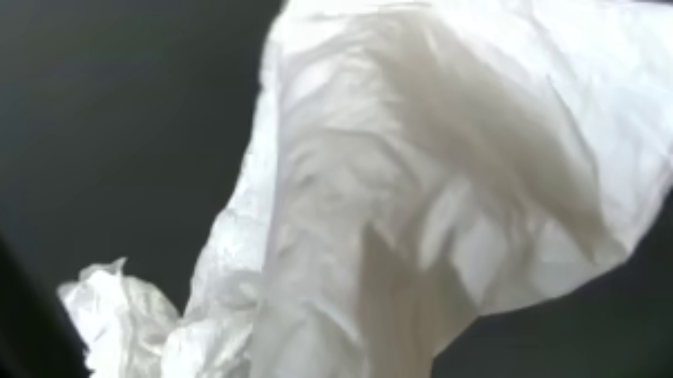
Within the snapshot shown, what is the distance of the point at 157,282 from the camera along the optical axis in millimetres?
177

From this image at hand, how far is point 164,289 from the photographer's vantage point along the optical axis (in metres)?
0.177

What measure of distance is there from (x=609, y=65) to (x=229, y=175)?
0.085 m

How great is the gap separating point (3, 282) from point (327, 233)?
0.104m

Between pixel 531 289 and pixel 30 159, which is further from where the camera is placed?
pixel 30 159

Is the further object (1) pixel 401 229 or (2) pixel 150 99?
(2) pixel 150 99

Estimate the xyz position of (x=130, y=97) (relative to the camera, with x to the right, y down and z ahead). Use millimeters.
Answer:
(-47, -21, 162)

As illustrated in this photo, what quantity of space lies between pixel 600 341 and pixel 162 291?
108mm

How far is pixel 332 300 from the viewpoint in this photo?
0.101 meters

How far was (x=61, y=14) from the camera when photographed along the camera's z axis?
15.6cm

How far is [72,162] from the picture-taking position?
0.549ft

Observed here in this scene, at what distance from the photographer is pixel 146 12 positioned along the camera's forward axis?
0.156 m

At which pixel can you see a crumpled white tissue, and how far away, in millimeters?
(437,195), 122 millimeters

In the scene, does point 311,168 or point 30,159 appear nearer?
point 311,168

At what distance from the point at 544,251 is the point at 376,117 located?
1.61 inches

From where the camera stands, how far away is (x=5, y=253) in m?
0.174

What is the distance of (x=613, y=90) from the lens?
134mm

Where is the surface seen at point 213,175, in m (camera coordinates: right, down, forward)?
(-0.029, -0.003, 0.168)
